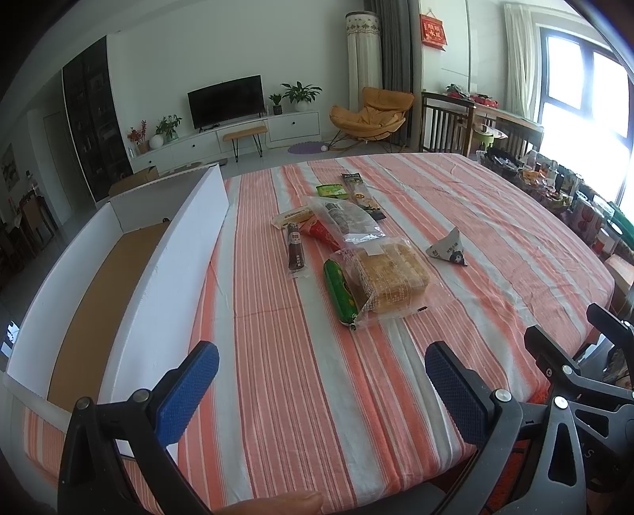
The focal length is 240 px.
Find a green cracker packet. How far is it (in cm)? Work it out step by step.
Position in the image: (327, 190)
Edge pixels: (317, 191), (347, 191)
Size in the image = 347 − 317 = 30 px
Real size ≈ 6.2 cm
Distance from the camera = focal length × real size ÷ size in the image = 240 × 6.2 ÷ 30 = 49.6 cm
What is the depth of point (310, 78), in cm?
224.8
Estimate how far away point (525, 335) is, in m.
0.217
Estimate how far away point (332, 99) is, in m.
2.465
